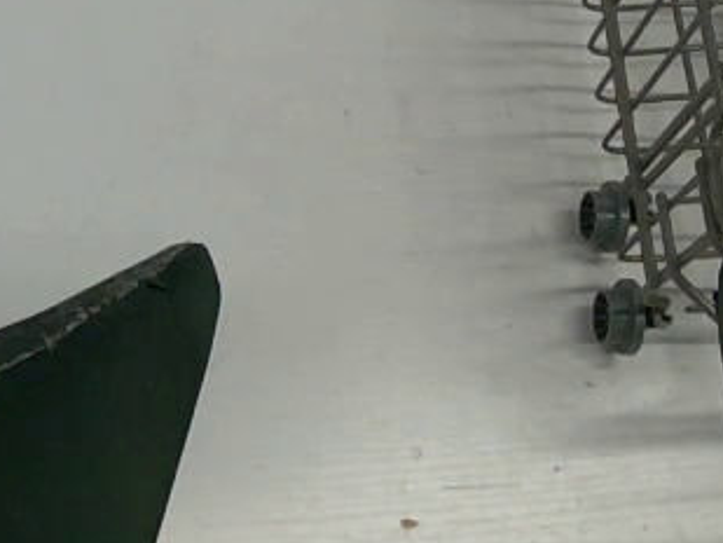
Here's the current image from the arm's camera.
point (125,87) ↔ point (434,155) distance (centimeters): 15.7
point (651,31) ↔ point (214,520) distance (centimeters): 35.2
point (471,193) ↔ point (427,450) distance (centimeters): 13.1
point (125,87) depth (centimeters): 46.9
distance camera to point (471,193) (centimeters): 46.7
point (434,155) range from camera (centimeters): 47.2
